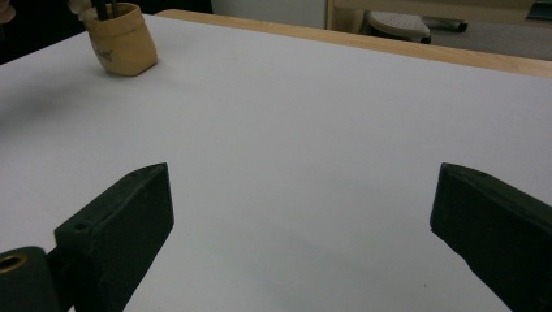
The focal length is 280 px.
**Question:** Of the spot at pixel <241, 298> and the spot at pixel <182, 99>, which is a longer way from the camera?
(A) the spot at pixel <241, 298> (B) the spot at pixel <182, 99>
**Answer:** B

**Question:** depth from camera for the cup at <123, 40>
(A) 0.37 m (B) 0.60 m
**Answer:** A

**Question:** What's the distance to the spot at pixel <275, 165> from the camera position?
(A) 0.53 m (B) 0.25 m
**Answer:** B

**Question:** What's the front-to-back distance from the spot at pixel <201, 235> to the spot at pixel <503, 104>, relative to the camera?
(A) 0.15 m (B) 0.08 m
**Answer:** B

**Question:** How far are the cup at <123, 40> and the spot at pixel <332, 113> from each other?
(A) 0.29 m (B) 0.63 m
**Answer:** A

**Question:** Tell me how far into the scene the spot at pixel <76, 29> sits, measured from the camera.
(A) 0.93 m (B) 0.43 m
**Answer:** A

**Question:** What depth does the camera see the spot at pixel <332, 113> at?
(A) 0.21 m (B) 0.15 m (C) 0.30 m
**Answer:** C

